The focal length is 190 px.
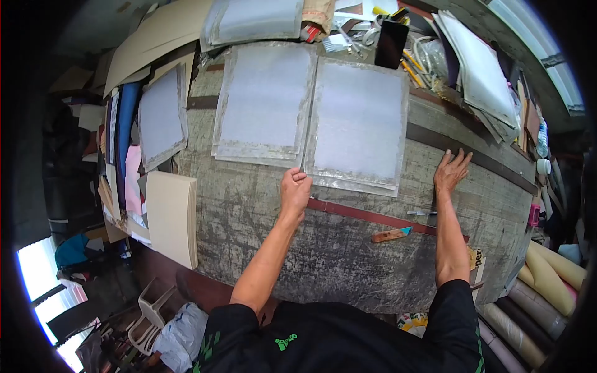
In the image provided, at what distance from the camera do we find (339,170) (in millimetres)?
482

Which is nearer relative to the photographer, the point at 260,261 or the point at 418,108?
the point at 260,261

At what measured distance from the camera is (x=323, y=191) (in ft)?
1.63

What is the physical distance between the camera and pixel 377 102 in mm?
440

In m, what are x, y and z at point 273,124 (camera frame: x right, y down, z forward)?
(-0.085, -0.192, 0.479)

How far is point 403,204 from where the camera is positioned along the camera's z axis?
1.581 feet

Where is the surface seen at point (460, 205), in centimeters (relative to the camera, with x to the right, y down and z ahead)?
(49.7, 2.9, 46.1)

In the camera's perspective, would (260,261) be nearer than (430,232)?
Yes

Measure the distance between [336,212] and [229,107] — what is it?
0.43m

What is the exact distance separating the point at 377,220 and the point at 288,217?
26.5 cm

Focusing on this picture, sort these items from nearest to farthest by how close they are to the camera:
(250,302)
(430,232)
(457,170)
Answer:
(250,302), (457,170), (430,232)

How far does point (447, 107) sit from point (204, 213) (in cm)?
83.2

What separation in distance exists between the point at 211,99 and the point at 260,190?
1.096 ft

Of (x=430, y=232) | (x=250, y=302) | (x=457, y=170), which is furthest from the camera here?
(x=430, y=232)

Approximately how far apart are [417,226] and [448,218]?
0.438ft

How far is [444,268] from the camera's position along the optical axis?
294mm

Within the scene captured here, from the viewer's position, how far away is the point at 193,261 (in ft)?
1.80

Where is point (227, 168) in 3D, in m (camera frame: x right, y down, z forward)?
(-0.221, -0.079, 0.513)

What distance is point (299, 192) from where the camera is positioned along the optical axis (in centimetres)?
38.7

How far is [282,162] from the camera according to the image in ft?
1.62

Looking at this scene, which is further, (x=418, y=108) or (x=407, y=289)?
(x=407, y=289)

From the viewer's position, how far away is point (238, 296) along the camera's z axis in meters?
0.34

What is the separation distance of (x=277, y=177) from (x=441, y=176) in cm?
45.6
